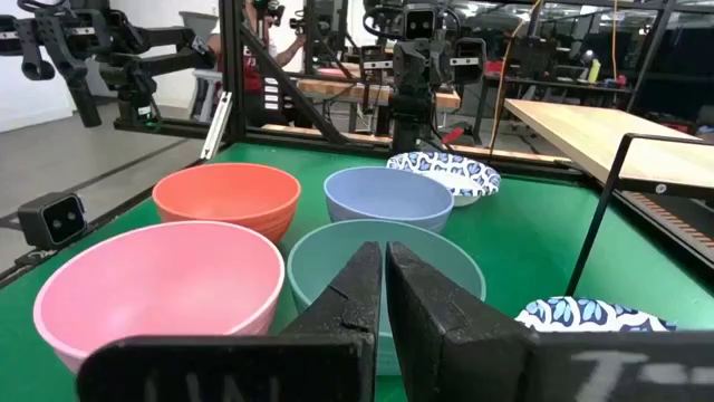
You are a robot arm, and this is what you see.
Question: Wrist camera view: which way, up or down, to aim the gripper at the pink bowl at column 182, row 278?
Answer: down

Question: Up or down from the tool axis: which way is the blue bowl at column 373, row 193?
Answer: down

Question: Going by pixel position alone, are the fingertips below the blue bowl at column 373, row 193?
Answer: yes

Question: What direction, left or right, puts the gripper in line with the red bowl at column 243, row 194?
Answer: left

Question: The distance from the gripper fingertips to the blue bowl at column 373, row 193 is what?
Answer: ~37.9 centimetres

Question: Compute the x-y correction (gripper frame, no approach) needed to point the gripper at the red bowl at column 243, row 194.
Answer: 15.2 centimetres left; 9.8 centimetres down

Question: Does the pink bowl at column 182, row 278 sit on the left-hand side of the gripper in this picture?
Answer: yes

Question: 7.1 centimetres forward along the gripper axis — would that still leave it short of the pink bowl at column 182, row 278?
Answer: yes

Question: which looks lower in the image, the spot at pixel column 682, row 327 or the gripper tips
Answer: the spot at pixel column 682, row 327

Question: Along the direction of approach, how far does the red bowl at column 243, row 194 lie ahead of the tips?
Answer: ~33.6 centimetres

